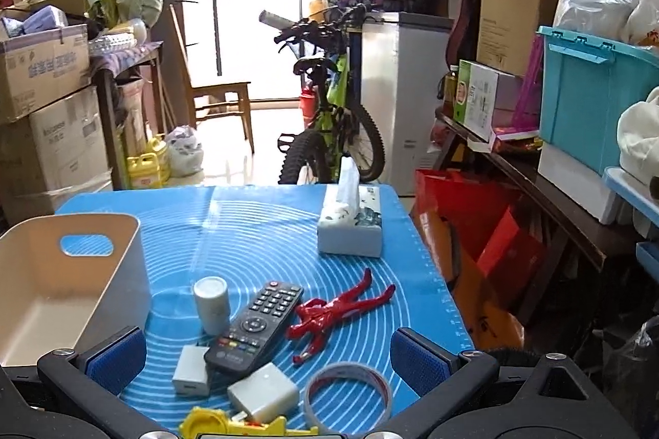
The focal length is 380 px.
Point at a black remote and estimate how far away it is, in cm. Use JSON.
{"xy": [258, 325], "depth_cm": 39.9}
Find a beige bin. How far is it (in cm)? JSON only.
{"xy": [19, 293], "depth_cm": 42.8}
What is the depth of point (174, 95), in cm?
210.2
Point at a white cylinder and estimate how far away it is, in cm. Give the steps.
Location: (212, 303)
Edge pixels: (197, 310), (229, 302)
Size in the image = sqrt((229 - 197)^2 + (310 - 302)^2) = 33 px
Actual size ≈ 3.6 cm
Distance from the camera = focal length * actual size / size in the image = 380 * 3.6 / 33 = 41.5 cm
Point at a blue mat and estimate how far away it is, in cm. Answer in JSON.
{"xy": [276, 221], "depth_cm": 64.2}
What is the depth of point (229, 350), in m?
0.363
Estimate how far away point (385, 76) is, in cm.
156.4
